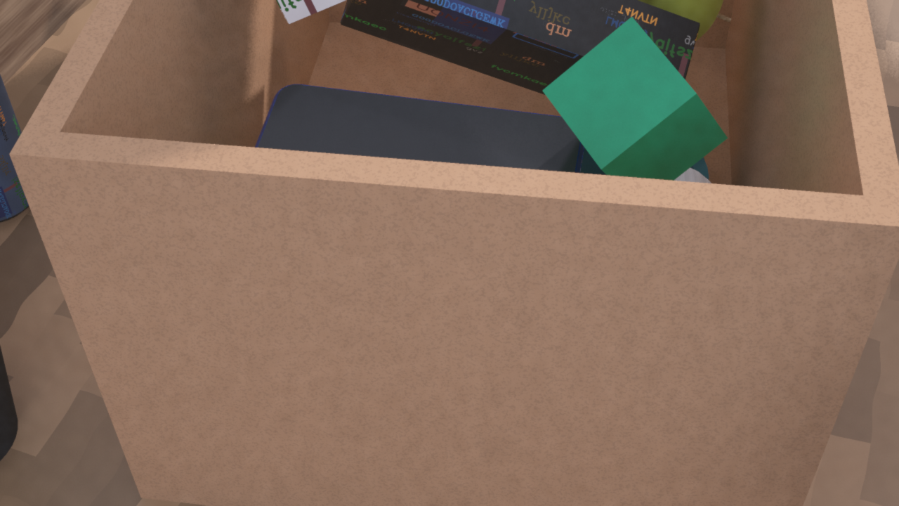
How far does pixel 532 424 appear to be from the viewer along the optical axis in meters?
0.474

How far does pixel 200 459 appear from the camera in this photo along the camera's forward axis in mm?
527

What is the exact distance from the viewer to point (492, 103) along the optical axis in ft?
2.479

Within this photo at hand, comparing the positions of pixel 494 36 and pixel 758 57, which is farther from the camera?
pixel 758 57

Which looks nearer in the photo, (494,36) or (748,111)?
(494,36)

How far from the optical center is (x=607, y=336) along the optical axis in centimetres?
42.8

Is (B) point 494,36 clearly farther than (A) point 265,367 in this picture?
Yes

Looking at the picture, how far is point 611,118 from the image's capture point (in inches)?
18.11

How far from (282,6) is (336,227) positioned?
166 mm

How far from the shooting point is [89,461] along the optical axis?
22.62 inches

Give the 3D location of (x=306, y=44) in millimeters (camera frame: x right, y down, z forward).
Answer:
(-93, -135, 757)

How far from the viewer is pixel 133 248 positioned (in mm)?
428

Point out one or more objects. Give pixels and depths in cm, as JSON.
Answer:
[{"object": "cube", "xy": [634, 109], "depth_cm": 45.6}]

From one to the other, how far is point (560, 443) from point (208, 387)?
0.486 ft

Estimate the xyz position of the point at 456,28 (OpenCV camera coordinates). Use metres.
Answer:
(0.003, -0.115, 0.600)

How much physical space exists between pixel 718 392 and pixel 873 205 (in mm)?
101

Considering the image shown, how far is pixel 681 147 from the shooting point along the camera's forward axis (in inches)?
18.59

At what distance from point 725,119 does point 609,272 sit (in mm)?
371
